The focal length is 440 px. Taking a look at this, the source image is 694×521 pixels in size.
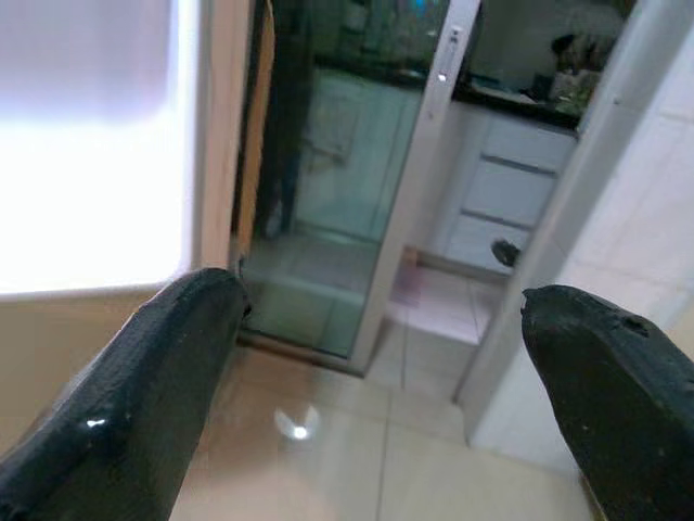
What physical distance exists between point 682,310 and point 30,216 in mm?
1001

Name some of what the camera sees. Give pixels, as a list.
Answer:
- glass sliding door (358, 164)

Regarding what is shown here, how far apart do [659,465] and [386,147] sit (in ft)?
3.005

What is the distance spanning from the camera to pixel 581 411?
0.263 feet

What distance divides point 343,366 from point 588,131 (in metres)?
0.780

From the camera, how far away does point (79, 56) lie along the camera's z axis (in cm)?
26.1

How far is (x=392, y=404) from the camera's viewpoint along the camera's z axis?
1.107 m

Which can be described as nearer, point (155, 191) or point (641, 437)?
point (641, 437)

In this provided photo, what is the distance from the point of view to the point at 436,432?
3.473 ft

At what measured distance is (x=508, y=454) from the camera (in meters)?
1.030

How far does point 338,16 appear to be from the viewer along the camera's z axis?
0.872 meters

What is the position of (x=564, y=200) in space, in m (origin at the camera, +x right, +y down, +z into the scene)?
(0.441, -0.112, 0.880)

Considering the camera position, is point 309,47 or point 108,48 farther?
point 309,47

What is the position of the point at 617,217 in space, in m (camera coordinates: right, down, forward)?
(0.482, -0.068, 0.771)

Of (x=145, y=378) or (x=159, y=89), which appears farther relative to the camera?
(x=159, y=89)

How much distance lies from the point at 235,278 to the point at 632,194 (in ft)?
2.756

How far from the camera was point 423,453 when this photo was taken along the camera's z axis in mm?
1000

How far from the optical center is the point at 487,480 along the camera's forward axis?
3.186 ft
